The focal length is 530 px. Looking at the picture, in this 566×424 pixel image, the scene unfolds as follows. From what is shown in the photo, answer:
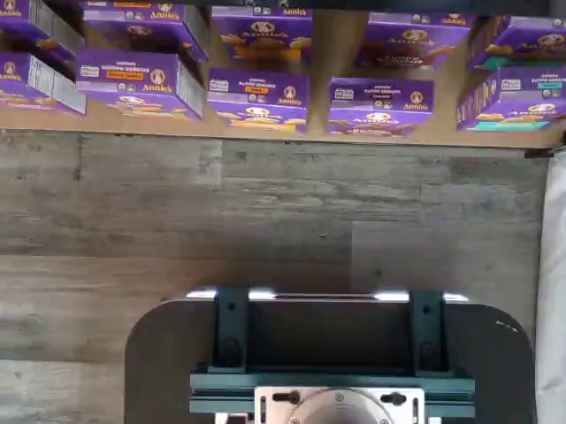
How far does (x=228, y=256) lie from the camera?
103.0 centimetres

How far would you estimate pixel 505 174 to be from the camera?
3.315ft

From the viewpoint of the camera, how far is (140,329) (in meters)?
0.688

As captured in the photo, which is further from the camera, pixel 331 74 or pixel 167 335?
pixel 331 74

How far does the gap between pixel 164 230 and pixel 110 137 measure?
0.209 metres

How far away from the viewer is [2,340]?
1.053m

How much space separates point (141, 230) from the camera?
1.038 metres

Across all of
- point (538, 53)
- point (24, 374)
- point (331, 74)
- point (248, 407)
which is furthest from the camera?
point (24, 374)

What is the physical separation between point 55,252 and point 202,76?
1.470ft

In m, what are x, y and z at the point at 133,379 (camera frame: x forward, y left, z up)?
(0.686, 0.201, -0.202)

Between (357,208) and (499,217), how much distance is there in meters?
0.265

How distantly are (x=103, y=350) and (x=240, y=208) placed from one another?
0.382 metres

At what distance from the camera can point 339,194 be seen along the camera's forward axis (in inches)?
40.23

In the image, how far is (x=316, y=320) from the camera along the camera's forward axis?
68.9 cm

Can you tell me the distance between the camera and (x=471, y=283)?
3.319 feet

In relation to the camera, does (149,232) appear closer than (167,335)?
No

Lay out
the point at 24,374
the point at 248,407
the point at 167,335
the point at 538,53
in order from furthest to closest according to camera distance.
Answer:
the point at 24,374
the point at 538,53
the point at 167,335
the point at 248,407

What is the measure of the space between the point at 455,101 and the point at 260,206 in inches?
15.85

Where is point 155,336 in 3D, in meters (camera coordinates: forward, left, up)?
(0.687, 0.174, -0.147)

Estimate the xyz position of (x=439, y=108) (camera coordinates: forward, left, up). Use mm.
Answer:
(950, -265, 201)

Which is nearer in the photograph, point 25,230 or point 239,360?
point 239,360

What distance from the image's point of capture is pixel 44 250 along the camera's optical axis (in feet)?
3.440

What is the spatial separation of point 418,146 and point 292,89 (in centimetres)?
36.4
